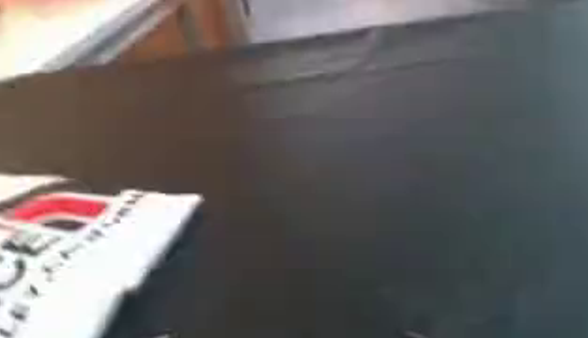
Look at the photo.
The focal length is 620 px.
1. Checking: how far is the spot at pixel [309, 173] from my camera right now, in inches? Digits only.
17.0
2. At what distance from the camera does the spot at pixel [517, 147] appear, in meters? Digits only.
0.398
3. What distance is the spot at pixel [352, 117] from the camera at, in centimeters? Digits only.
49.4
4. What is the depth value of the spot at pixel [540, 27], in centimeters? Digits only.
55.9
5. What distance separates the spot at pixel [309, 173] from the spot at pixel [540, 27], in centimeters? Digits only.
27.2
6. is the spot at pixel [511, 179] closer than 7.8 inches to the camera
No.
